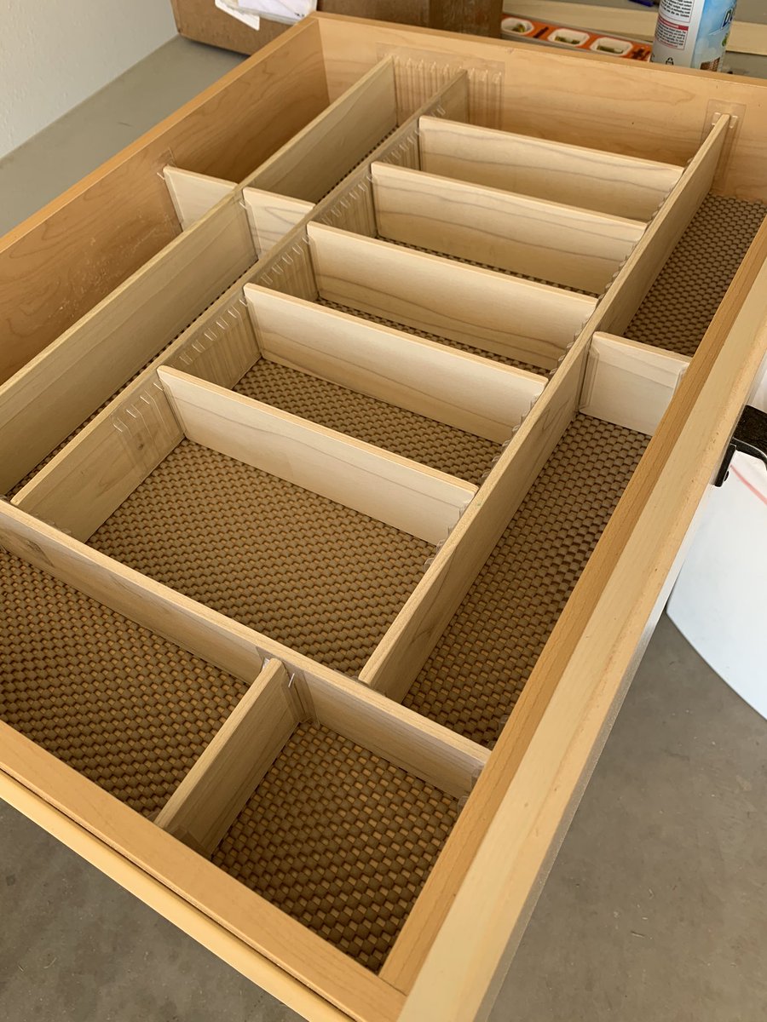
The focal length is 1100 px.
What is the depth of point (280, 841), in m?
0.51
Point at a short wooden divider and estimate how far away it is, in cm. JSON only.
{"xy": [320, 459], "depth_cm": 59.2}
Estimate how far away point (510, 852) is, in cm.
41.6
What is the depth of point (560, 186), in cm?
73.8
